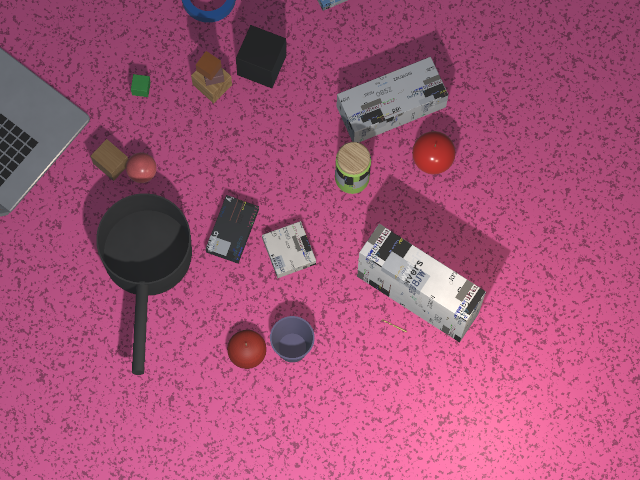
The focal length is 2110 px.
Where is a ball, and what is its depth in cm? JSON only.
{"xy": [141, 167], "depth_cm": 387.6}
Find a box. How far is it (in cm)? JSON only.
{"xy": [392, 100], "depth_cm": 389.6}
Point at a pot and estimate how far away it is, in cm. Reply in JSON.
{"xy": [144, 254], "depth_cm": 388.5}
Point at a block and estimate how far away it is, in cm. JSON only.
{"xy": [140, 85], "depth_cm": 394.1}
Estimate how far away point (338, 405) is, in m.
3.816
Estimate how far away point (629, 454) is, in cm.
379.6
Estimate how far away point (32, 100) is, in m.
3.955
